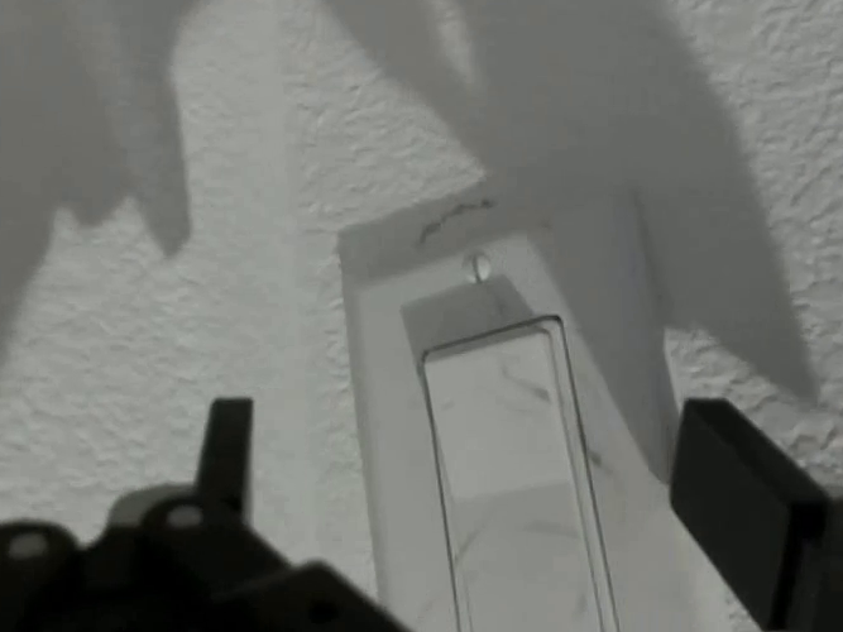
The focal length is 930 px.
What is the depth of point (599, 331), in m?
0.187
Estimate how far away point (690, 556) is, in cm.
16.9
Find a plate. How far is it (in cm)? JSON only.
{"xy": [645, 568], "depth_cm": 17.3}
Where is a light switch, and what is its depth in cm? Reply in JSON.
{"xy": [518, 478], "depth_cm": 19.0}
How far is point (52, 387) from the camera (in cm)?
17.9
